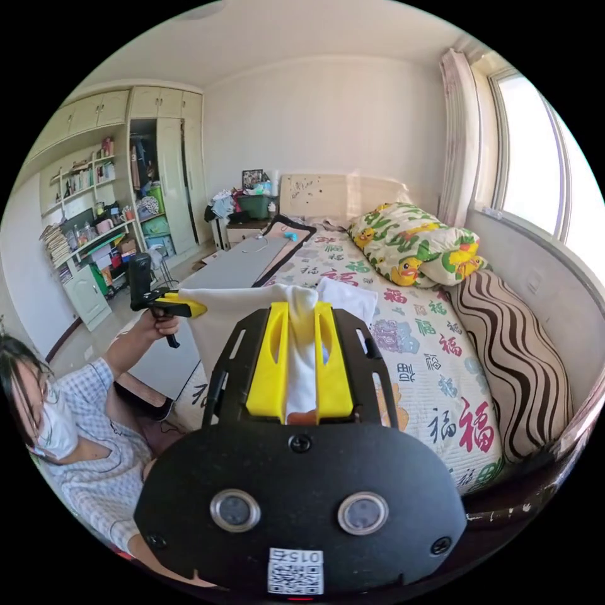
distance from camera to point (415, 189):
1652 millimetres.
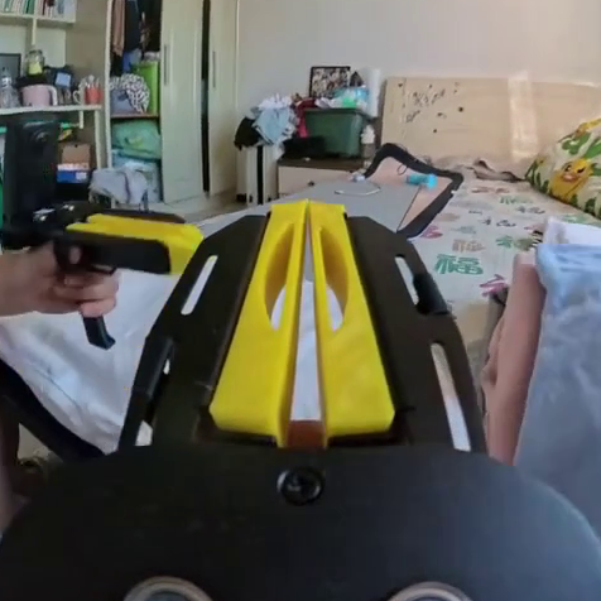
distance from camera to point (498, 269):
622 millimetres.
